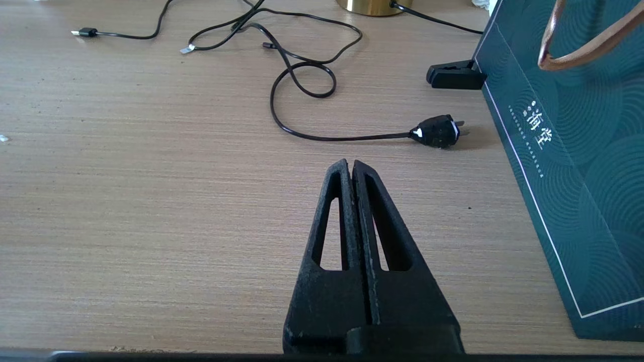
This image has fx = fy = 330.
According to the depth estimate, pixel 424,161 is 33.7 centimetres from the camera.
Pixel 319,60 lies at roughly 43.2 centimetres from the camera.
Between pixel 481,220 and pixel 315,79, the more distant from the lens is pixel 315,79.
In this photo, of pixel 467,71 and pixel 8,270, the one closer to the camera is pixel 8,270.
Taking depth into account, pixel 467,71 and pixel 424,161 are 15.4 centimetres apart.
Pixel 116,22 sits 46.3 centimetres from the camera.
